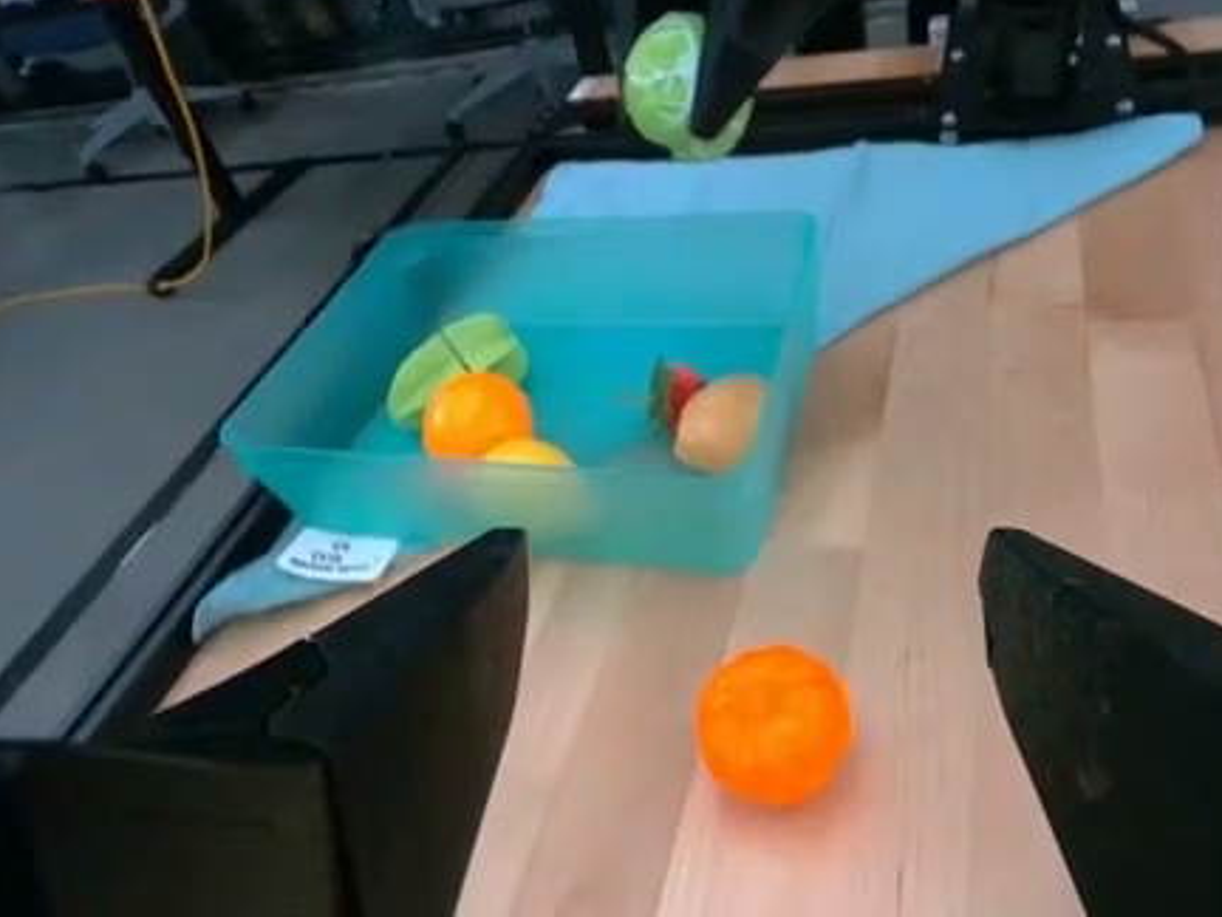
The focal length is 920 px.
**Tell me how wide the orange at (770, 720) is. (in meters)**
0.050 meters

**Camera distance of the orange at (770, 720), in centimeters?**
28.6 centimeters

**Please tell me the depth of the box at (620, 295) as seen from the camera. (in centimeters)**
51.7 centimeters

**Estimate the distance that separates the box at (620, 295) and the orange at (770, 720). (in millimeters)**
289 millimeters

